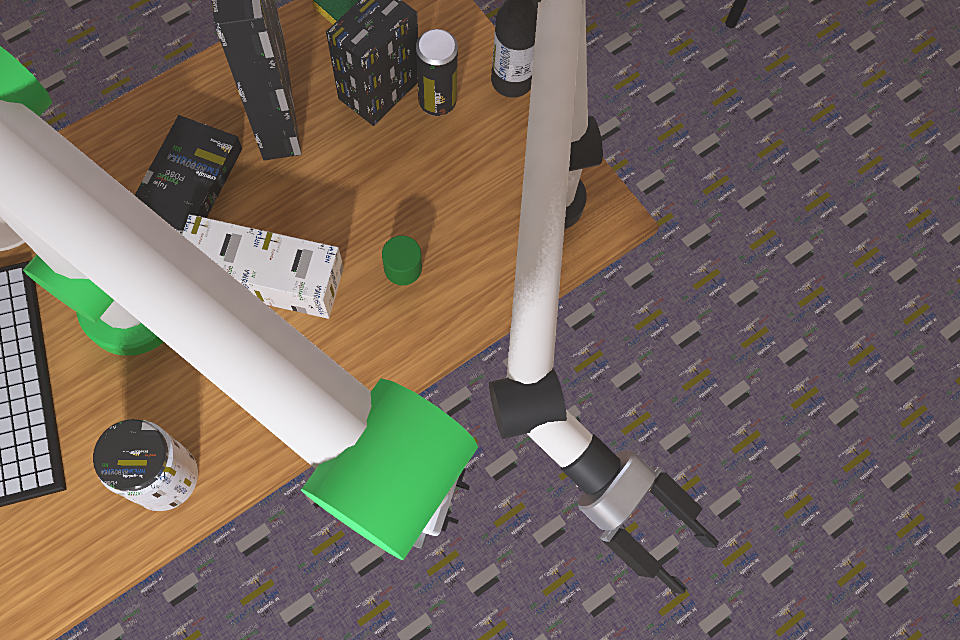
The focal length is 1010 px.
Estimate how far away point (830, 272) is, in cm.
228.8
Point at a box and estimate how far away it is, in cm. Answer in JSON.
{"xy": [374, 56], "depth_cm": 123.8}
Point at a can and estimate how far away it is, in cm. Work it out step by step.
Location: (437, 71)
Edge pixels: (417, 72), (456, 72)
Apparent span = 456 − 417 = 39 px
True span ≈ 5.0 cm
Depth = focal length × true span ÷ apparent span = 1010 × 5.0 ÷ 39 = 129.5 cm
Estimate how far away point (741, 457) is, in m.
2.145
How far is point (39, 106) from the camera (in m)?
0.810
